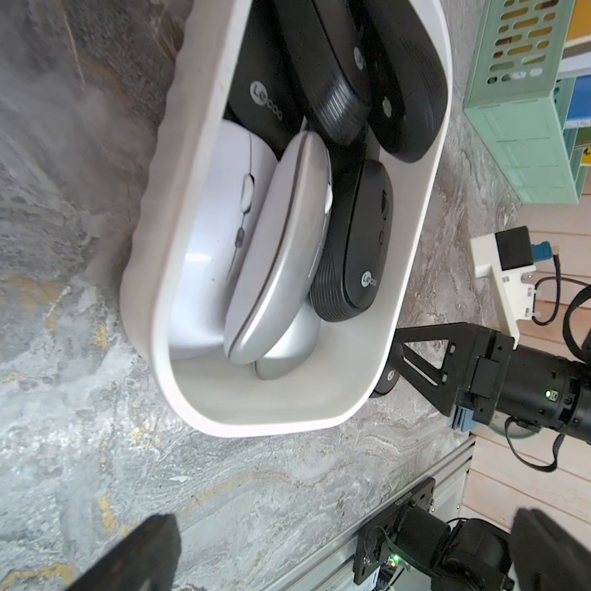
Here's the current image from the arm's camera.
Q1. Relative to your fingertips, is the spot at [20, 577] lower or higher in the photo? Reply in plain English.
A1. In the photo, the spot at [20, 577] appears lower than the fingertips.

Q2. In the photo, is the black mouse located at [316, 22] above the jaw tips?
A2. Yes.

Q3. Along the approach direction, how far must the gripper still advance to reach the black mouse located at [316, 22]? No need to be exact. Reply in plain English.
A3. In the gripper's forward direction, the gap from the tips to the black mouse located at [316, 22] measures 5in.

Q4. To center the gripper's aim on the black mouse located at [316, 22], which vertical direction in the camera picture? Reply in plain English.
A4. For pointing at the black mouse located at [316, 22], the required shift in the wrist image is up.

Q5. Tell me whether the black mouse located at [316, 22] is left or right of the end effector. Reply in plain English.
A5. To line up with the black mouse located at [316, 22], the gripper must shift left.

